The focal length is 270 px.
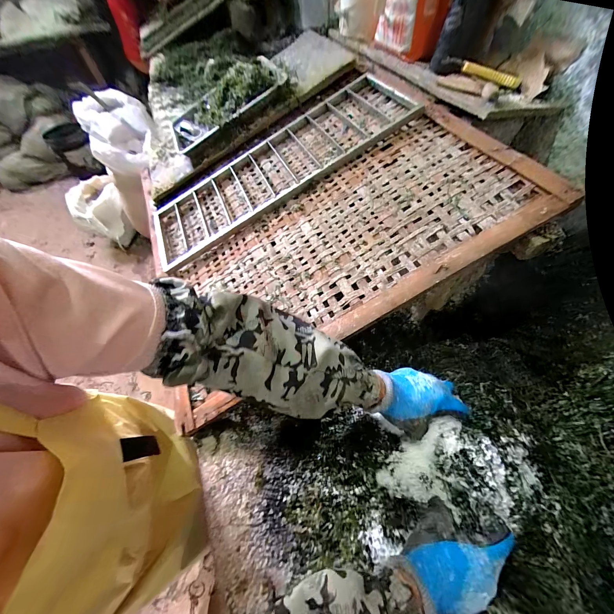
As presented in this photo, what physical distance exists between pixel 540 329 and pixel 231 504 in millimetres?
640

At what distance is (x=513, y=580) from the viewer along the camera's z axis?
0.33 m

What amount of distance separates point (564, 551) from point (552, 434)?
0.16 metres

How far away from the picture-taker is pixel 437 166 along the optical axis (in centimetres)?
54.2

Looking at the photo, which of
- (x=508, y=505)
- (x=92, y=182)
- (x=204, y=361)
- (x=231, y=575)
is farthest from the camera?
(x=92, y=182)

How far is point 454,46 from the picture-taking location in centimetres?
60.7

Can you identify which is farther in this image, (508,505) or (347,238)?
(347,238)

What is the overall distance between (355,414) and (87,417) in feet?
1.16

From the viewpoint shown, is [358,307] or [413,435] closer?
[413,435]

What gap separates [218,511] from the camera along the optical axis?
436mm

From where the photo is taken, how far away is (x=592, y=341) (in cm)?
44.9

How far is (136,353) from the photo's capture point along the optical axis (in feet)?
0.71

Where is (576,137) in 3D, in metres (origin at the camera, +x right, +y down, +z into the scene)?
(0.567, -0.358, 0.566)

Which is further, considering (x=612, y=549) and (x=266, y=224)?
(x=266, y=224)

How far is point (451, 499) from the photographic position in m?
0.35

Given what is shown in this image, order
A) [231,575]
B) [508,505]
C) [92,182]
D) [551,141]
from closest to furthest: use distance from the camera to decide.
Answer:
[508,505], [231,575], [551,141], [92,182]

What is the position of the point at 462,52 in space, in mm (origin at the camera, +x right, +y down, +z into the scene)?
(360, -588, 621)

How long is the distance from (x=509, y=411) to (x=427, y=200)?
1.281ft

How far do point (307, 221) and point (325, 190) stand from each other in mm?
90

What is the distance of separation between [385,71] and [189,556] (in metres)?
1.21

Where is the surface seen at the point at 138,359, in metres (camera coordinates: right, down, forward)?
(-0.139, 0.044, 0.222)

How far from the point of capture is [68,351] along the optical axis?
7.35 inches

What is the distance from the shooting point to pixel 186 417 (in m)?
0.49
